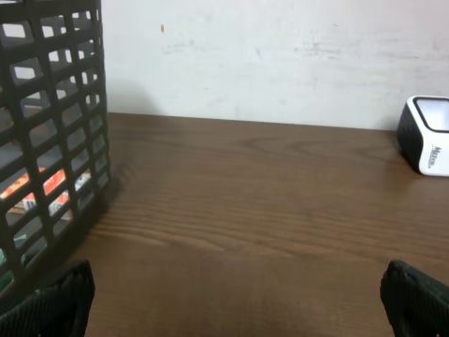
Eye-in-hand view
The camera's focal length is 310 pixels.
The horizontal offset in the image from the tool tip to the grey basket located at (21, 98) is fifteen centimetres left.
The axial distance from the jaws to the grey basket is fourteen centimetres.
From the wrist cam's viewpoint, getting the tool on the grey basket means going up.
